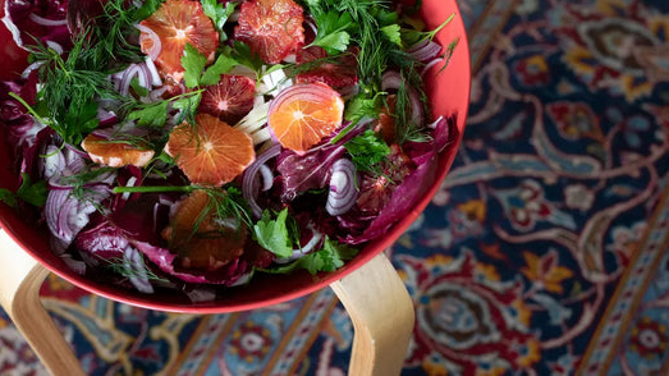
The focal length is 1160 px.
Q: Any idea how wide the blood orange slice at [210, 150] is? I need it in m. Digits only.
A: 0.056
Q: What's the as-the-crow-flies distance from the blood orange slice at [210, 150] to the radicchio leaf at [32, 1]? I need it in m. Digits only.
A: 0.168
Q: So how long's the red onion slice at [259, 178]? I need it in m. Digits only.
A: 0.046
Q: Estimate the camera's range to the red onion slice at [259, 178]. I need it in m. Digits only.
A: 0.773
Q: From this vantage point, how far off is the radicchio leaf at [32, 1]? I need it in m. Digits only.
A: 0.801
